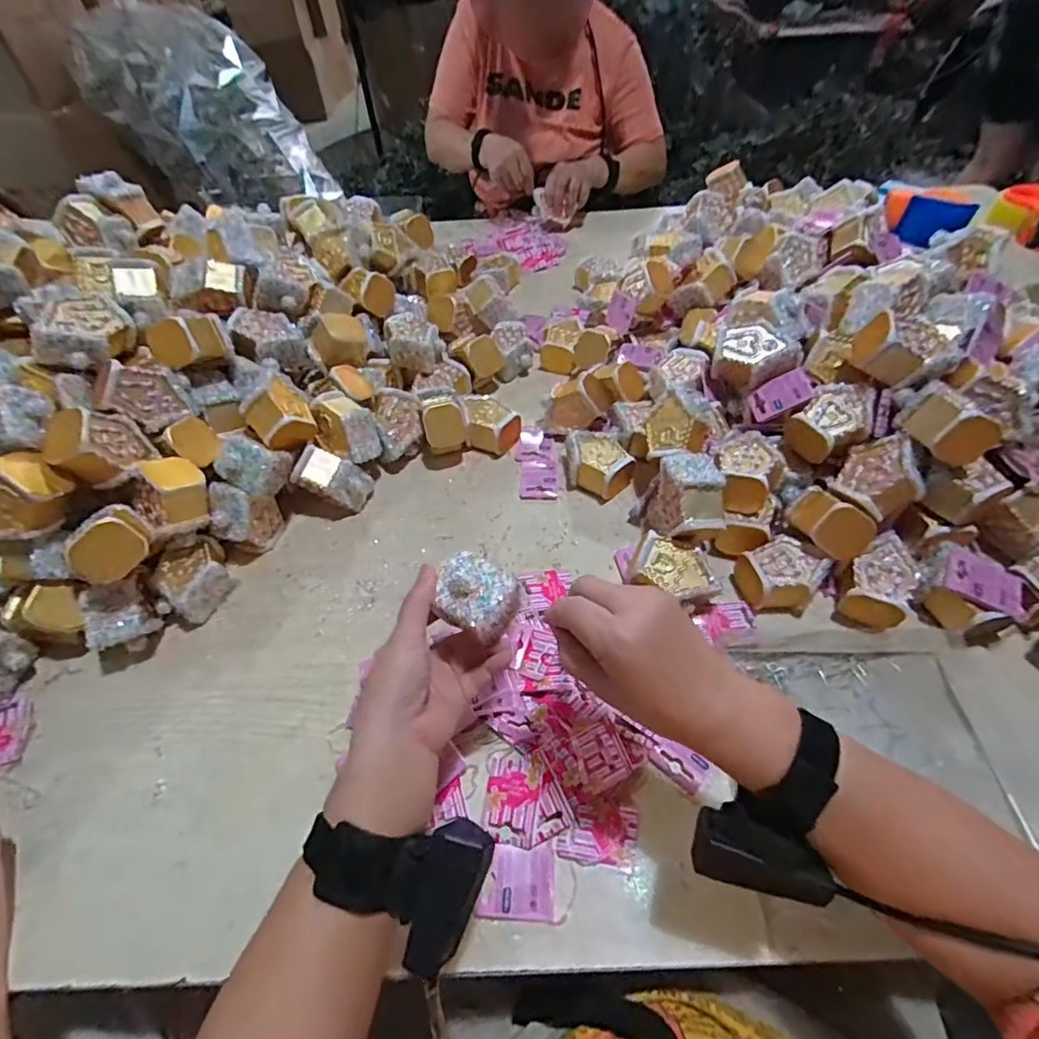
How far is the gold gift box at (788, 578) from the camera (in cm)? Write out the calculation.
Edges: (733, 570), (831, 570)
Real span ≈ 9.7 cm
Apparent span = 831 − 733 = 98 px
Focal length ≈ 530 px
Depth = focal length × real span ÷ apparent span = 530 × 9.7 ÷ 98 = 52.5 cm
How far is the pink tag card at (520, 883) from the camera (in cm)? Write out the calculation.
Edges: (476, 903), (555, 903)
Real span ≈ 5.9 cm
Apparent span = 555 − 476 = 79 px
Depth = focal length × real span ÷ apparent span = 530 × 5.9 ÷ 79 = 39.6 cm
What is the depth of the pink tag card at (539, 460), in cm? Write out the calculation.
Edges: (531, 429), (542, 500)
Real span ≈ 9.1 cm
Apparent span = √((542 − 531)² + (500 − 429)²) = 72 px
Depth = focal length × real span ÷ apparent span = 530 × 9.1 ÷ 72 = 67.0 cm
